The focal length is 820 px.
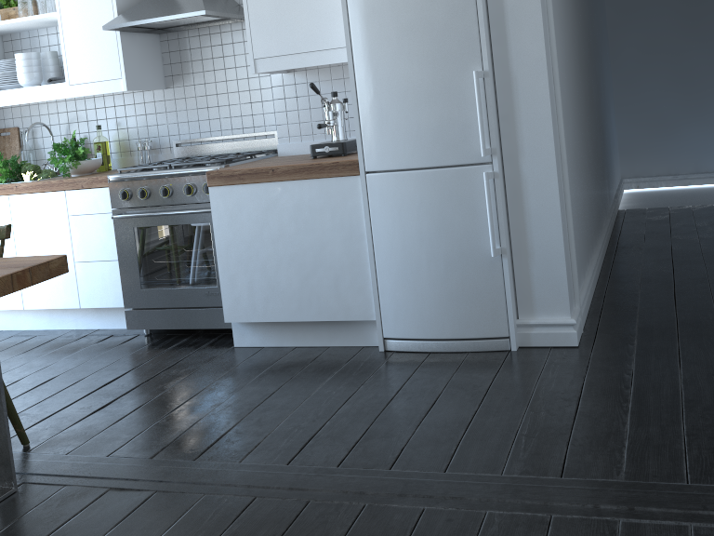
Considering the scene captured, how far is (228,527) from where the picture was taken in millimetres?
2418

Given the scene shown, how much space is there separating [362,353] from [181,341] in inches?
42.7

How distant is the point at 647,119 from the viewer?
7.69m

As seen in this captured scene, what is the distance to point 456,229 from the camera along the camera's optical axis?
11.6ft

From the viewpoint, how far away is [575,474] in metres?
2.45

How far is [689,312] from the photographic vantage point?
3.82 m

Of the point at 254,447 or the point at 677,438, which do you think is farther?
the point at 254,447

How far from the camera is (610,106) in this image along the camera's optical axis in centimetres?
714

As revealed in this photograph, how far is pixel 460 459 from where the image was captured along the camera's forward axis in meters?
2.64

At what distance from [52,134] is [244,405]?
2.68 metres

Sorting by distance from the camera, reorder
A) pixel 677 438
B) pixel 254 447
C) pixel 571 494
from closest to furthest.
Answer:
pixel 571 494 → pixel 677 438 → pixel 254 447

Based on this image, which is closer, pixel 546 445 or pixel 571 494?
pixel 571 494

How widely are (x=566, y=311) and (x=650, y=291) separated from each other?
3.09 ft

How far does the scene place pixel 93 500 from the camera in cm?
269

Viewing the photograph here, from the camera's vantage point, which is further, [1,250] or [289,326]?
[289,326]

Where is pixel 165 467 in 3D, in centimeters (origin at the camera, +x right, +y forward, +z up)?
(-63, 284, -65)

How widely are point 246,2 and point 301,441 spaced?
2.22 metres

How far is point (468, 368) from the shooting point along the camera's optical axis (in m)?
3.44

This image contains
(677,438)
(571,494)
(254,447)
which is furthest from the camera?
(254,447)

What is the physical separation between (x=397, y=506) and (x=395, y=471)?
22 centimetres

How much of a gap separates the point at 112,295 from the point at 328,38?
1.92 m

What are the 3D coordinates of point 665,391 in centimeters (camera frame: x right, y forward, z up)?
(109, 296, -43)

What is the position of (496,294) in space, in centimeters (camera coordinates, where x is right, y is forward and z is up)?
(60, 355, -11)
